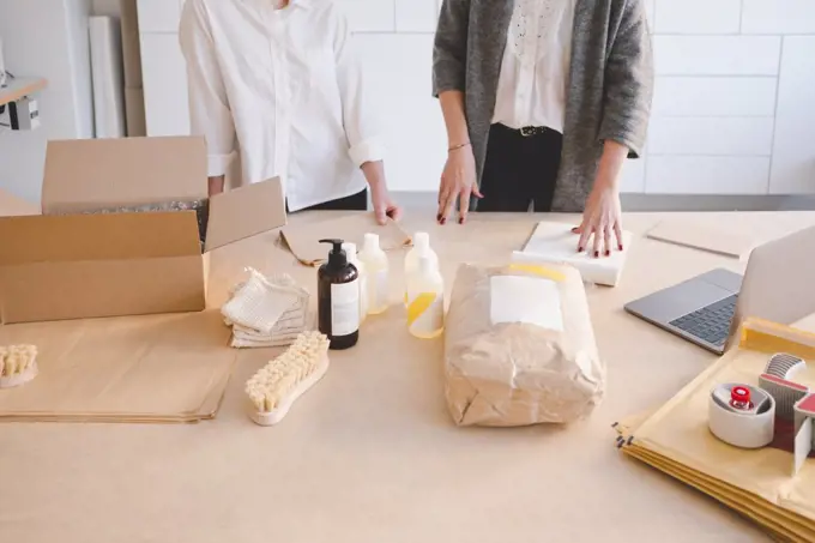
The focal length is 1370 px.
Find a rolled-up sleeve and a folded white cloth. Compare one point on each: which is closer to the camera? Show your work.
Rolled-up sleeve: at (356, 97), depth ≈ 319.6 cm
Folded white cloth: at (266, 311), depth ≈ 233.6 cm
Depths: 233.6 < 319.6
Answer: folded white cloth
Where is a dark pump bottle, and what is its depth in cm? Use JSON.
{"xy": [338, 299], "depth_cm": 226.0}
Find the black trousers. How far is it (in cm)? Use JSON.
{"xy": [520, 169], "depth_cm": 322.2}
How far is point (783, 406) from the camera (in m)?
1.995
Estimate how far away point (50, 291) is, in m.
2.408
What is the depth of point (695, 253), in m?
2.740
